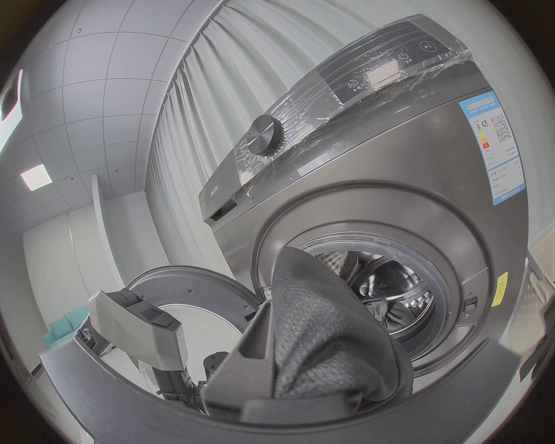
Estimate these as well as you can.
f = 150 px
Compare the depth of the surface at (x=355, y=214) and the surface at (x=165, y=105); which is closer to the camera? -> the surface at (x=355, y=214)
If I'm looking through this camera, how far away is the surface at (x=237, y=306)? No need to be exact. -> 30 cm
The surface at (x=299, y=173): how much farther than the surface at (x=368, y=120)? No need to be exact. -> 7 cm
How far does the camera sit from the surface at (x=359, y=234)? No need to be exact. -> 18 cm
